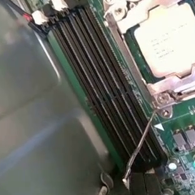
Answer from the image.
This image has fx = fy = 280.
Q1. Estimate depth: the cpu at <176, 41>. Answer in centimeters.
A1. I'd estimate 18.7 cm.

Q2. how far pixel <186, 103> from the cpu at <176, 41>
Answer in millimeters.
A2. Somewhere around 49 mm.

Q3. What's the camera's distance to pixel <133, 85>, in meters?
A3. The depth is 0.220 m.

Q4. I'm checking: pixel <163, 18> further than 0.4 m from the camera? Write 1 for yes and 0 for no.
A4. 0

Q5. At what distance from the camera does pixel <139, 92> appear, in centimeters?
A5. 21.9 cm or so.

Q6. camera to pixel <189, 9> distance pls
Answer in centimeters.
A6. Depth: 17.7 cm.

